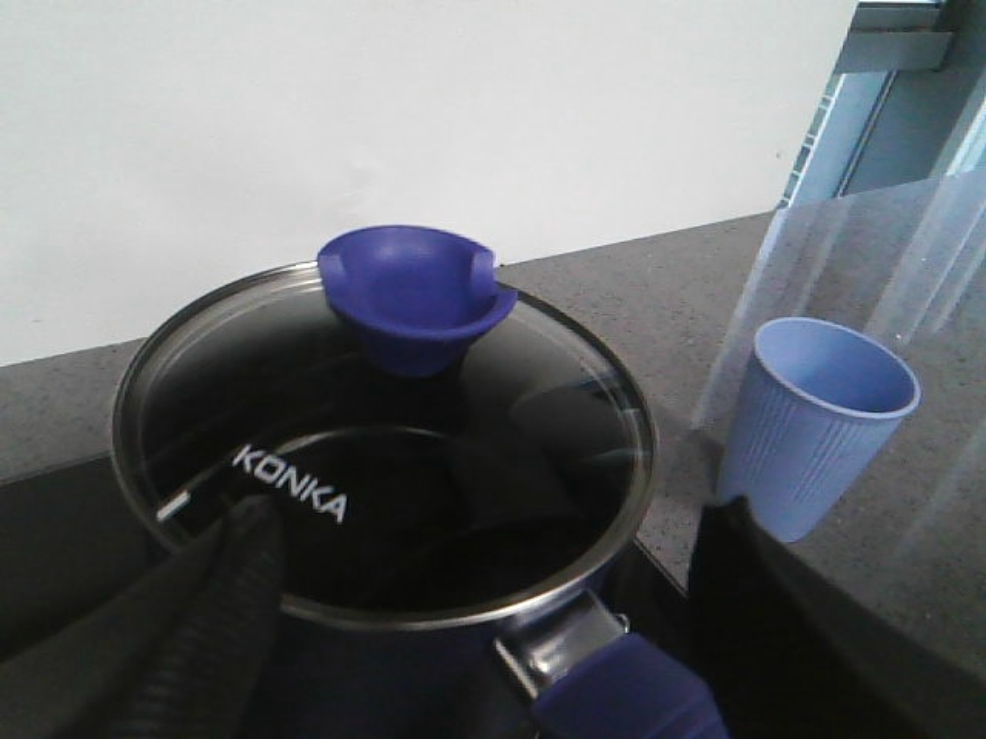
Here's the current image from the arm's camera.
- gripper centering move for the pot handle @ [617, 702]: 30 mm to the right and 72 mm down
- camera-to-pot handle @ [617, 702] distance: 181 mm
